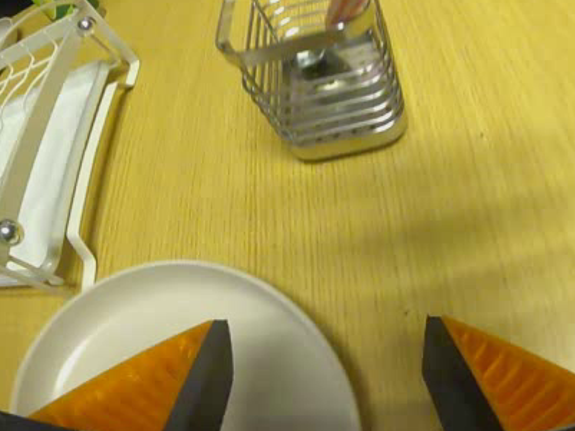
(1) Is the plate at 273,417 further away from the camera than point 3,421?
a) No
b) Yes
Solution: b
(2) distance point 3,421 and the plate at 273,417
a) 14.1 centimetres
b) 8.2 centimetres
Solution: a
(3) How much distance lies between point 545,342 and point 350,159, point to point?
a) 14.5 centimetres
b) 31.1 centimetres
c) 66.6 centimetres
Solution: a
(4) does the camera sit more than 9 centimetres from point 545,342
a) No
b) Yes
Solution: b
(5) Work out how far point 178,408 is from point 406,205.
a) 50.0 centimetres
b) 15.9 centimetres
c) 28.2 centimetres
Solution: b
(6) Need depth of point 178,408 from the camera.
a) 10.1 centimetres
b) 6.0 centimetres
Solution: a
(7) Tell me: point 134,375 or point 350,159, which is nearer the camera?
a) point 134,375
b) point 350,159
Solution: a
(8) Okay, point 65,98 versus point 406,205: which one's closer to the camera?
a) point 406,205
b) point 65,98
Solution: a
